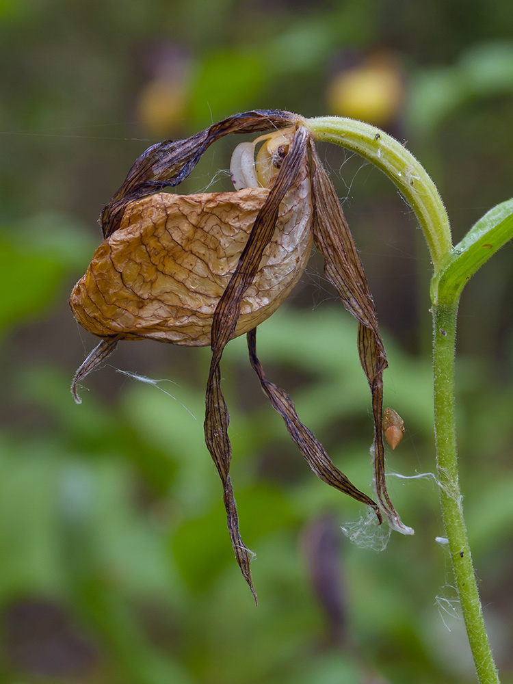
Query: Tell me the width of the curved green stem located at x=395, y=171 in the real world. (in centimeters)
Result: 0.3 cm.
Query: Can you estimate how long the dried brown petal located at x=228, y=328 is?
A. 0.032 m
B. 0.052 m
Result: B
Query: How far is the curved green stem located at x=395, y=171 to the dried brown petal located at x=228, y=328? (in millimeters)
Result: 24 mm.
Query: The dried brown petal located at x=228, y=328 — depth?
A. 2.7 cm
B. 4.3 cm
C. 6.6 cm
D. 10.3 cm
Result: D
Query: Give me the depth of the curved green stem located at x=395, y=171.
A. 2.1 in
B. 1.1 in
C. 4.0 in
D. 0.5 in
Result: C
